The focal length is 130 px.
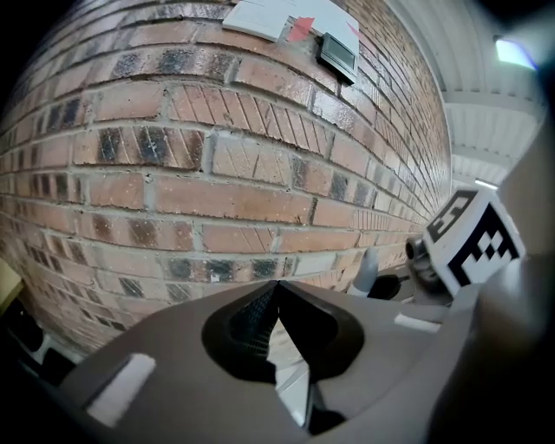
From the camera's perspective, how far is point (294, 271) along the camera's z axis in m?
0.274

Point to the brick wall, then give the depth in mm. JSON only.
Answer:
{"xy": [217, 173], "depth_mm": 157}

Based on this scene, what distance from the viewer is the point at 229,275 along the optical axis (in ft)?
0.709

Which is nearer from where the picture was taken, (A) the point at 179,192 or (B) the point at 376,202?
(A) the point at 179,192

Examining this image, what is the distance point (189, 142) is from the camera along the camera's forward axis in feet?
0.426

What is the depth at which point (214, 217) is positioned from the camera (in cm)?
17.6

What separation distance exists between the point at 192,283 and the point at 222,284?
5.4 centimetres

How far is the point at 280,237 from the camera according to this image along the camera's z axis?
22.8 cm

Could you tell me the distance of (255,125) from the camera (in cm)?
15.1

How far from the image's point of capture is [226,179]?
0.164 metres

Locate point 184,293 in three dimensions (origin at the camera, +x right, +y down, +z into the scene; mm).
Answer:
(-175, 138, 195)

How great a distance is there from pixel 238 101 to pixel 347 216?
29.2 cm

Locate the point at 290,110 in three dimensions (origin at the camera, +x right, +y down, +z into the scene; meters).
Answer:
(0.018, -0.160, 0.158)

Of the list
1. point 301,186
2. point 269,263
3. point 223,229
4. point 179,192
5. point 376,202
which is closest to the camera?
point 179,192

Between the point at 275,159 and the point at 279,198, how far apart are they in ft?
0.194

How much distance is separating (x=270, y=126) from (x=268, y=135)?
0.046ft

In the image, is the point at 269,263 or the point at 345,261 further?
the point at 345,261

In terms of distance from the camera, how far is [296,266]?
0.270 m
